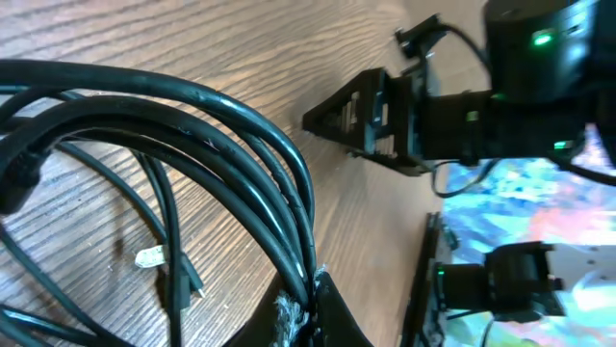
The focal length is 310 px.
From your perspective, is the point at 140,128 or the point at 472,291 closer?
the point at 140,128

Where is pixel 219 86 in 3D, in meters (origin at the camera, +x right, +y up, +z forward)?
(-0.068, 0.067, 0.237)

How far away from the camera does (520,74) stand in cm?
19.7

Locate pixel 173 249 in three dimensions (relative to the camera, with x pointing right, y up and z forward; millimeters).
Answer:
(-73, -40, 168)

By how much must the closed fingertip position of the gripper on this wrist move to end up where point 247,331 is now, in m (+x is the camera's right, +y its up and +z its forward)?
(-0.011, 0.004, -0.035)

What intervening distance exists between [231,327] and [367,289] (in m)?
0.189

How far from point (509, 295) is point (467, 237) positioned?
78.1 centimetres

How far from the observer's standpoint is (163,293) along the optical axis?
0.565 feet

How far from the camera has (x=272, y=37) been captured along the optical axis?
0.304m

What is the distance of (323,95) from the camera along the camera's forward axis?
0.360 meters

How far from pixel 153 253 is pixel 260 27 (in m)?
0.222

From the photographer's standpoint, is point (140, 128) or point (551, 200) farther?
point (551, 200)

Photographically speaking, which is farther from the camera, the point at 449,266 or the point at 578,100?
the point at 449,266

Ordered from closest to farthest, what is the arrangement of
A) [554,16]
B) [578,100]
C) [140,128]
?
[140,128], [554,16], [578,100]

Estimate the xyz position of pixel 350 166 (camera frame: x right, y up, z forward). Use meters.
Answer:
(0.050, 0.010, 0.377)

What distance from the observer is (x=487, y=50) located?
20.8 centimetres

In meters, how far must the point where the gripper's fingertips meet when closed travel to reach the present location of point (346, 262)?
0.244

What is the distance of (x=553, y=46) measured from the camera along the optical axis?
7.06 inches

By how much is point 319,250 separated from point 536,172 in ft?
2.810

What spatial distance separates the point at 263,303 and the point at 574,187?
1.066m

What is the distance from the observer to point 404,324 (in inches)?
15.92

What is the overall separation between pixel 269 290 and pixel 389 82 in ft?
0.728

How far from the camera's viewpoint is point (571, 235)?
0.900m

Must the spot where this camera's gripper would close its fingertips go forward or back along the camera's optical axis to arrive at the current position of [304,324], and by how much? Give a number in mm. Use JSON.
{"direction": "back", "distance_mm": 17}

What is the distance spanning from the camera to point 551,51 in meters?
0.181

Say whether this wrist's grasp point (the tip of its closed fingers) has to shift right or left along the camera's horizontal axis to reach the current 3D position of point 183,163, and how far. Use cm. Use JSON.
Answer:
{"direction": "left", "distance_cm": 2.9}

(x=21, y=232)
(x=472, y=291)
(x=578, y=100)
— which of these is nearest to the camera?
(x=21, y=232)
